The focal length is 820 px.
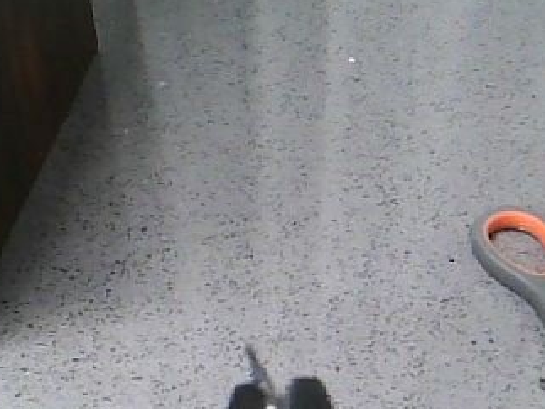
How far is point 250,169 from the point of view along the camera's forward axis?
1.425 ft

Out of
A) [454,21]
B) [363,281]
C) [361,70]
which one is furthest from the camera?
[454,21]

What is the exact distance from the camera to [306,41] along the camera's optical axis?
536 mm

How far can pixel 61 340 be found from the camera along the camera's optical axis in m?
0.347

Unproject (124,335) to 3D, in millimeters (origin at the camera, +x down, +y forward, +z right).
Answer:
(55, 350, -63)

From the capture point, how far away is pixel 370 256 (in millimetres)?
386

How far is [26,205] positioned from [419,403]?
8.46 inches

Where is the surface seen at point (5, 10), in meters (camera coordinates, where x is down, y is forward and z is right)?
(-0.086, 0.372, -0.119)

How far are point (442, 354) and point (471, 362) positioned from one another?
12mm

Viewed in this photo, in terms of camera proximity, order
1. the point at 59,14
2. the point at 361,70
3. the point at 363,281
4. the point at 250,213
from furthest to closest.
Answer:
the point at 361,70 > the point at 59,14 > the point at 250,213 > the point at 363,281

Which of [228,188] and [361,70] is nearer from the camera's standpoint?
[228,188]

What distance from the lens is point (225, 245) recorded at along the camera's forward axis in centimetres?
39.1

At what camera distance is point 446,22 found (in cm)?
55.4

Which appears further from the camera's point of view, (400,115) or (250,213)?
(400,115)

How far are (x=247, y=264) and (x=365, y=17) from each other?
0.248 meters

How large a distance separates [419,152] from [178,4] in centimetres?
22.4

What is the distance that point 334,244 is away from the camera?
39.2cm

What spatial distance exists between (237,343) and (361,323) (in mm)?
55

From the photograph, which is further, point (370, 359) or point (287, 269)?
point (287, 269)

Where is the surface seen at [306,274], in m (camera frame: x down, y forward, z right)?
(0.032, 0.376, 0.015)

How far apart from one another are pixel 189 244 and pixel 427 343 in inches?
4.76

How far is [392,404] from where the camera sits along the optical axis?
32.3 centimetres

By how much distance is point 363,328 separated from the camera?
0.352m
